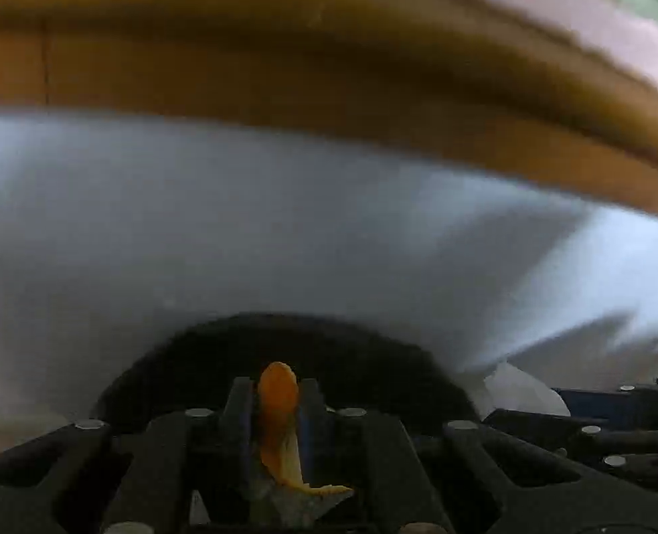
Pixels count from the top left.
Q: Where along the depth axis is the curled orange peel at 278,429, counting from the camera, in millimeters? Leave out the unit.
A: 122
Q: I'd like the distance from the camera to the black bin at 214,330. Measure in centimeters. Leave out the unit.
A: 30.3
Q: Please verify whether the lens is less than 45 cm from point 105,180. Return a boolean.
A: true
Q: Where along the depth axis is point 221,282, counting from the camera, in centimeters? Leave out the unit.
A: 28.3
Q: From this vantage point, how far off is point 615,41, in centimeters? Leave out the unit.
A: 15.9
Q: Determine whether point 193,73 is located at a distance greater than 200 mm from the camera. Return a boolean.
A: false
